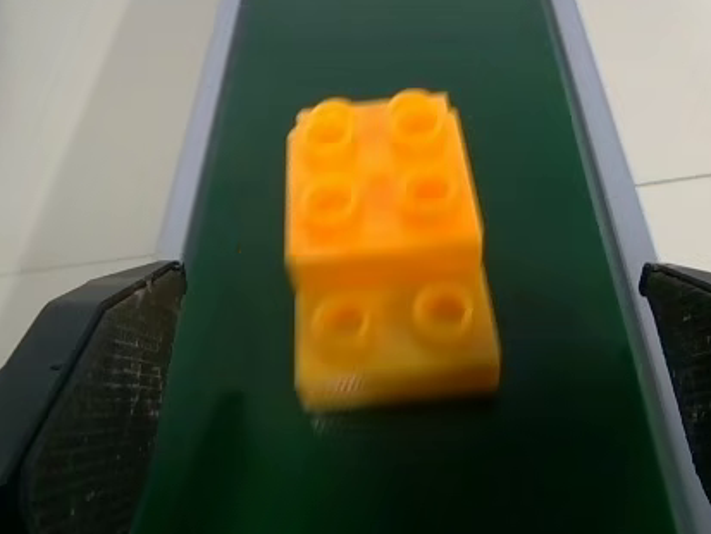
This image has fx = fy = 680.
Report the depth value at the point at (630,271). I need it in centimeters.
Depth: 11.9 centimeters.
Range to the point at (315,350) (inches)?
3.9 inches or so.
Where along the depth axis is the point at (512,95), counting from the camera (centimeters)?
About 14.5 centimeters from the camera.
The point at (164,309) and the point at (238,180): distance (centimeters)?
Close to 4.5 centimeters.
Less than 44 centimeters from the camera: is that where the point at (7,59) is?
Yes.
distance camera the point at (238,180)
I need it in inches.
5.4 inches, roughly.
